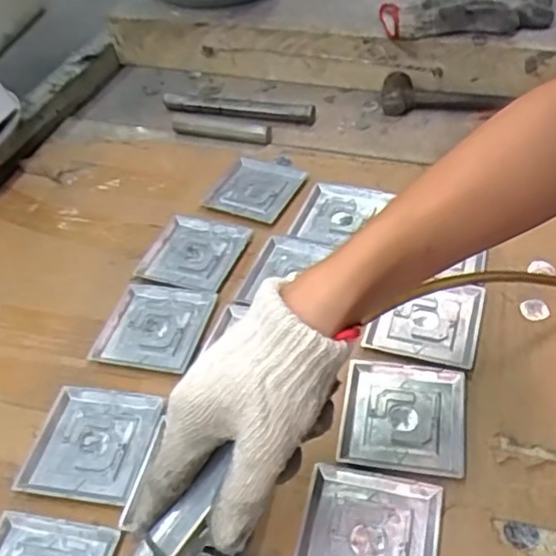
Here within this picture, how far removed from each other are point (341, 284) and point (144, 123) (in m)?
0.552

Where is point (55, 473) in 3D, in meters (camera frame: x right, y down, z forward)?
(-0.164, 0.145, 0.467)

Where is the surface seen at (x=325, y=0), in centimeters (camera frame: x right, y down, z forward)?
(6.2, -36.1, 81.3)

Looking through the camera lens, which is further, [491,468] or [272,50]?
[272,50]

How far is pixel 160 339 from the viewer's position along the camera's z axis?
0.543 m

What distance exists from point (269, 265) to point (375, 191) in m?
0.142

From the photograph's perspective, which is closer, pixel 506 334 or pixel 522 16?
pixel 506 334

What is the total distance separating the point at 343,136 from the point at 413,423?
1.257 feet

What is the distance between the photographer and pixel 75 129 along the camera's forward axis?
0.818 meters

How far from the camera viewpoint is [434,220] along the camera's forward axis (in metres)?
0.352

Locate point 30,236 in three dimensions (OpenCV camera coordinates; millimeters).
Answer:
(-263, -44, 676)

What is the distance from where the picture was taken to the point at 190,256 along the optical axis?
0.612m

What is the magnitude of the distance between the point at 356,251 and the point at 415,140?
415mm

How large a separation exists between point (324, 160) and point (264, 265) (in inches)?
6.69

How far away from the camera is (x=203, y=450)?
34.6cm

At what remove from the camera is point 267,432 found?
32.7cm

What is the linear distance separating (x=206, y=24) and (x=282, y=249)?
0.404 meters

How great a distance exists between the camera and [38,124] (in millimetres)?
816

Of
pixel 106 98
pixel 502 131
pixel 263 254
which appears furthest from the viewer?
pixel 106 98

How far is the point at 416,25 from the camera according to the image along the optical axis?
705 millimetres

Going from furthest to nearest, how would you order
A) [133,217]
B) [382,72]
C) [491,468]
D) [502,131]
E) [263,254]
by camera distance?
[382,72]
[133,217]
[263,254]
[491,468]
[502,131]

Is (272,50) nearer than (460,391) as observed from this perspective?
No

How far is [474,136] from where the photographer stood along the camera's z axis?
380 mm
